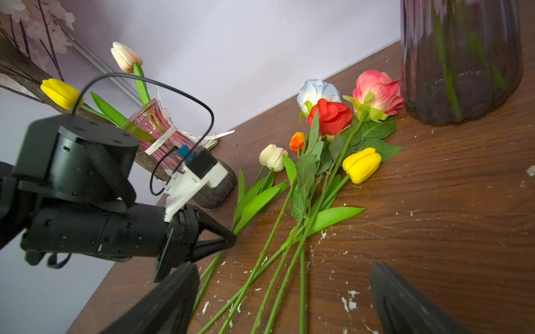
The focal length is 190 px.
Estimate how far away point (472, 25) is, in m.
0.16
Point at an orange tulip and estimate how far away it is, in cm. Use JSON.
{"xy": [298, 139], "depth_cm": 32.9}
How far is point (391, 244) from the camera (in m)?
0.18
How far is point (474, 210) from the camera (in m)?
0.16
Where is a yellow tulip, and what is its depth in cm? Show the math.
Location: (361, 164)
Endpoints: (348, 174), (377, 153)
Span in the image = √((377 - 348)² + (174 - 153)²) = 36 px
Real span ≈ 4.1 cm
Depth = focal length · real span / span in the image = 190 · 4.1 / 36 = 21.6 cm
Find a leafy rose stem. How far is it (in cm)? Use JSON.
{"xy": [277, 221], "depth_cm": 25.6}
